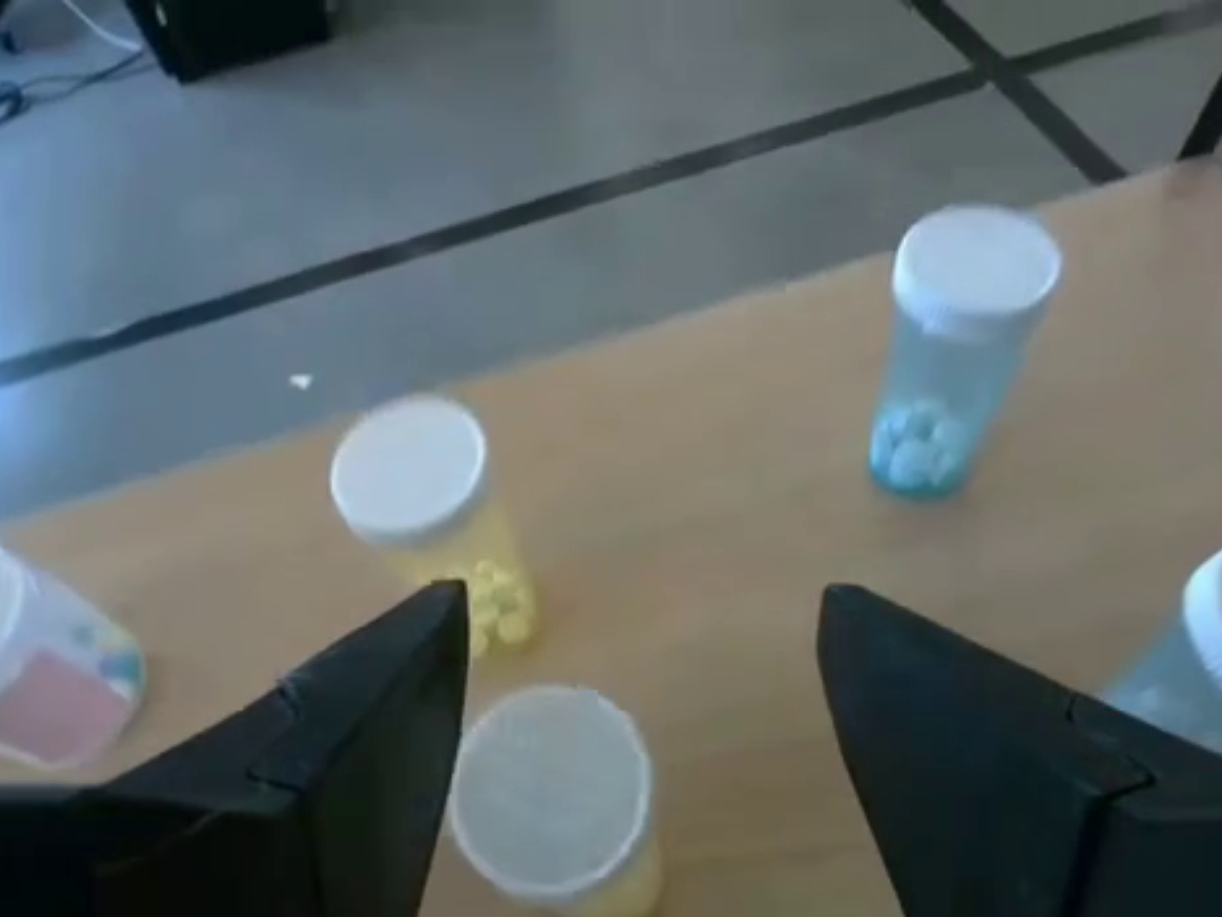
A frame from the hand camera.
please estimate depth for the small bottle at pixel 980,259
[m]
Answer: 0.147
How wide does the hand have to open to take the small bottle at pixel 980,259? [m]
Answer: 0.026
